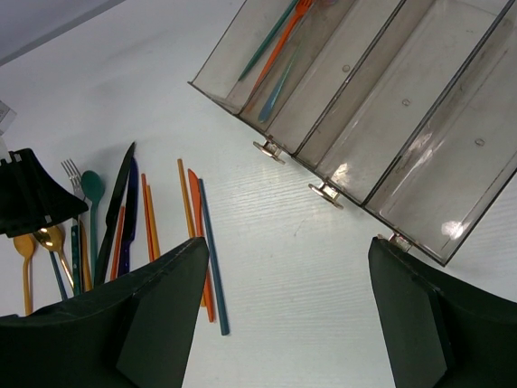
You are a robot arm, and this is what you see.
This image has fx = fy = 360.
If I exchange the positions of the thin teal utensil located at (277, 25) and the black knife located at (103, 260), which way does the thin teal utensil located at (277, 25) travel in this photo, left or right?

left

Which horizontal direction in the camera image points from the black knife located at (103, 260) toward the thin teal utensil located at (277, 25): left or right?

right

